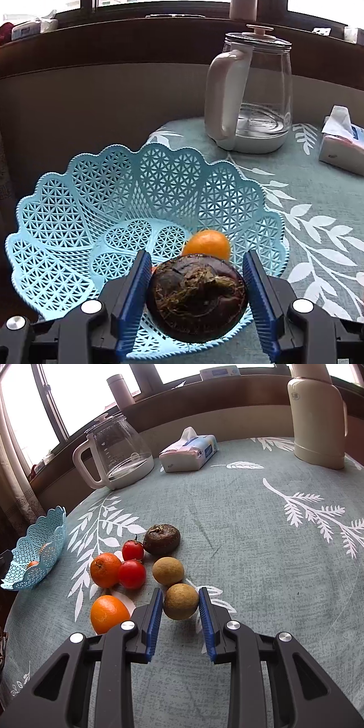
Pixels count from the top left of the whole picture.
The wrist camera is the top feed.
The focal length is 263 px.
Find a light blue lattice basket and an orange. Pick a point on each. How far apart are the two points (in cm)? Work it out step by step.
Light blue lattice basket: pixel (70, 211), depth ≈ 23.2 cm
Orange: pixel (207, 244), depth ≈ 20.0 cm
Difference in the image plane ≈ 13.1 cm
Depth difference = 23.2 - 20.0 = 3.2 cm
Distance = √(difference in the image plane² + depth difference²) = √(13.1² + 3.2²) = 13.5 cm
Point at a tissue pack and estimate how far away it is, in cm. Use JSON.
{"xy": [345, 147], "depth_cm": 38.3}
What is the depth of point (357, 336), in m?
0.062
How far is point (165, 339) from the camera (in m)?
0.151
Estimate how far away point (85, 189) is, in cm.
25.0
